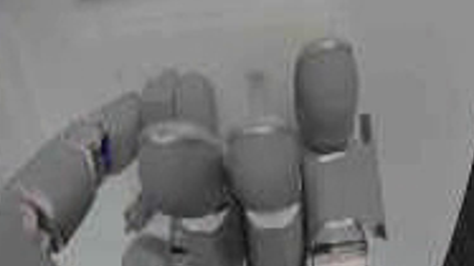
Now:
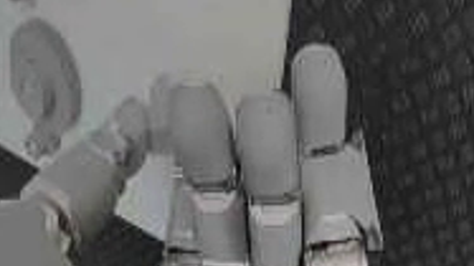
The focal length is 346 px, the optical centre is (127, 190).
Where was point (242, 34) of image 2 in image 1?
out of view
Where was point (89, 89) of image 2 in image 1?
out of view
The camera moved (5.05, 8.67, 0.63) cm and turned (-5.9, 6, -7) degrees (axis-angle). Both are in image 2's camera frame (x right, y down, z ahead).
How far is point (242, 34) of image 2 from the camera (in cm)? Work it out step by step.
Match in image 1: out of view, so can't triangulate
Depth ≈ 13.2 cm
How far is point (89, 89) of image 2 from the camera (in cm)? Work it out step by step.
Match in image 1: out of view, so can't triangulate
Depth ≈ 20.3 cm
